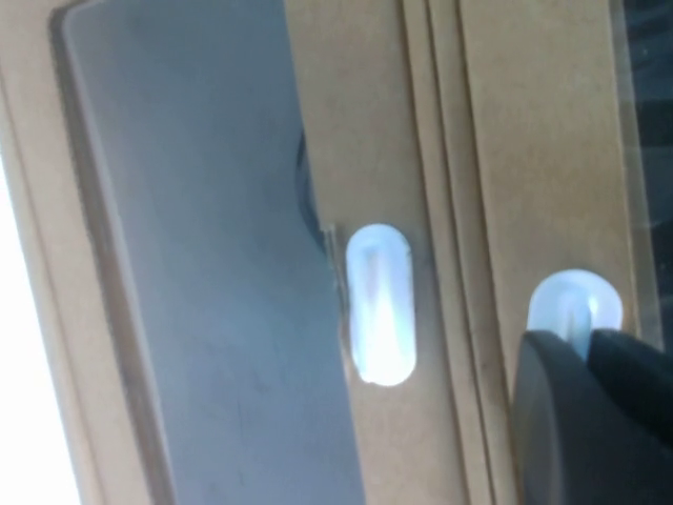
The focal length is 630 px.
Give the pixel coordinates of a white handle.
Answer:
(573, 298)

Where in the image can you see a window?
[201,264]

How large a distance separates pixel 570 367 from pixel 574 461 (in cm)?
2.7

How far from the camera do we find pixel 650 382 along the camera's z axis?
0.09 meters

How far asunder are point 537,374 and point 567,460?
33 millimetres

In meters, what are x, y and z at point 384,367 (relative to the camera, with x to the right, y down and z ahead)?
(0.012, 0.022, 0.131)

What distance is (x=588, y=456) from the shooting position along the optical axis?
74 millimetres

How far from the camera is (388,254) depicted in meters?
0.13

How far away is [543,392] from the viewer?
0.327 ft

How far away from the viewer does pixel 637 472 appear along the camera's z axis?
0.230 feet

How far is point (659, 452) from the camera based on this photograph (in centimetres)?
7.5

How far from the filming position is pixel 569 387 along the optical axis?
92 millimetres

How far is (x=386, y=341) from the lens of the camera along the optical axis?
5.10 inches

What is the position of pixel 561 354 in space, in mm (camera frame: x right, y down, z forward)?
(37, 15, 103)
